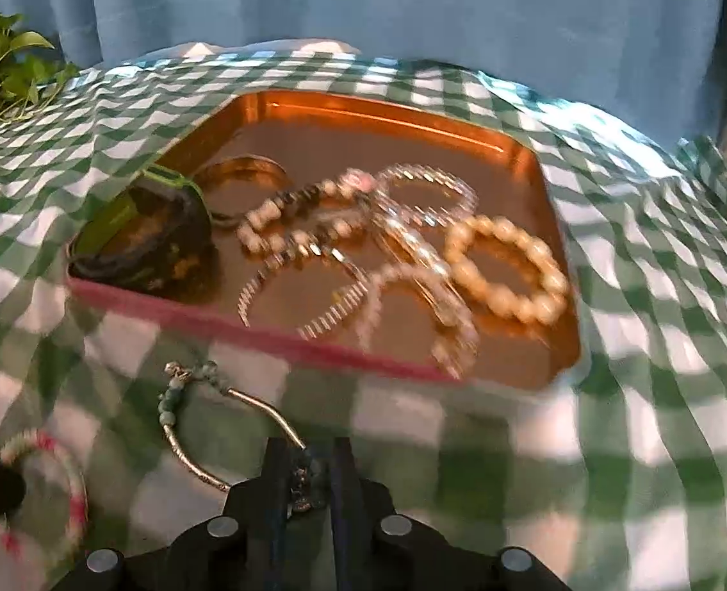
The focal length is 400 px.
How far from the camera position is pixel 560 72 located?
1.234ft

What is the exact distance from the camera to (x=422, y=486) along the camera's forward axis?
0.12 meters

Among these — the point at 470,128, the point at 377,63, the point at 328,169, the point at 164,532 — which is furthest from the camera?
the point at 377,63

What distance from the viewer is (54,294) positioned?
156 millimetres

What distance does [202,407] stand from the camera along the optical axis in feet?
0.42

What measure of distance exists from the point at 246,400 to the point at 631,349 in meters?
0.18

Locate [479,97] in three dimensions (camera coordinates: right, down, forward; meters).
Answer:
(0.137, -0.226, 0.396)

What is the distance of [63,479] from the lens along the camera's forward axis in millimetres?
100

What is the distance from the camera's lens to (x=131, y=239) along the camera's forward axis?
0.600ft

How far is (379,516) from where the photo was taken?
0.251 ft

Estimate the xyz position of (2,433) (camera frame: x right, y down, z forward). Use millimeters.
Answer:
(-150, 53, 105)

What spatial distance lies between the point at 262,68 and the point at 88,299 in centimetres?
41.9

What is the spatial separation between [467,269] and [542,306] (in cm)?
3.9

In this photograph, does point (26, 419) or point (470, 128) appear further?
point (470, 128)

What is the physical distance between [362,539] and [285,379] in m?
0.08

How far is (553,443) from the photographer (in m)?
0.13

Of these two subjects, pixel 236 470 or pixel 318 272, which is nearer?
pixel 236 470

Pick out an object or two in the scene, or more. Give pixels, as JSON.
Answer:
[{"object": "cream pearl bead bracelet", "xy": [509, 279]}]
